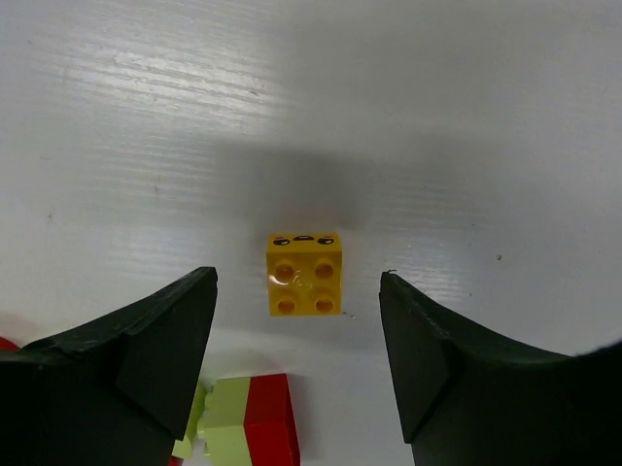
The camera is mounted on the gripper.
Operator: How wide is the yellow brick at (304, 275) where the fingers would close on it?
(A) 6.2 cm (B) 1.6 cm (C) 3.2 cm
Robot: C
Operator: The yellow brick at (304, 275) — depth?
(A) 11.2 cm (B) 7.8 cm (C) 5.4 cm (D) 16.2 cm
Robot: D
